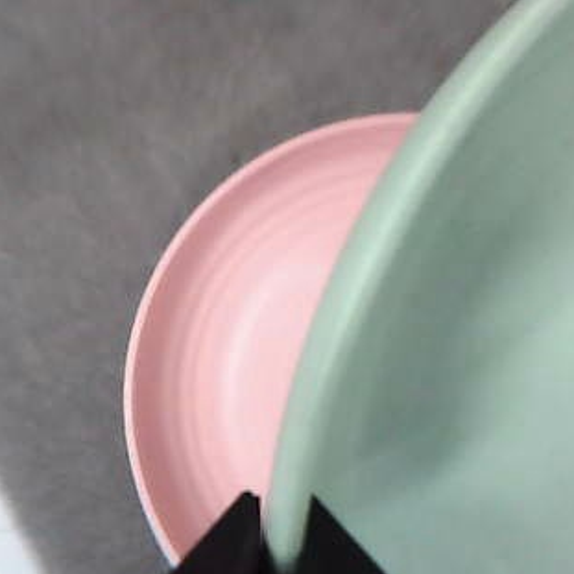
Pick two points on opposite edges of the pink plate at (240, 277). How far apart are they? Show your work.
Actual span ~ 15.0 cm
Edge pixels: (151, 527), (307, 134)
Apparent span = sqrt((307 - 151)**2 + (527 - 134)**2) = 423 px
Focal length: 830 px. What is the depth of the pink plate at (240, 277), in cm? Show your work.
Depth = focal length * actual span / apparent span = 830 * 15.0 / 423 = 29.4 cm
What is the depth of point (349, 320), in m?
0.099
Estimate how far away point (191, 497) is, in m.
0.304
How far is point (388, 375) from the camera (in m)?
0.123
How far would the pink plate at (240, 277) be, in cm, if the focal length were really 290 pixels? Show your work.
Depth = focal length * actual span / apparent span = 290 * 15.0 / 423 = 10.3 cm
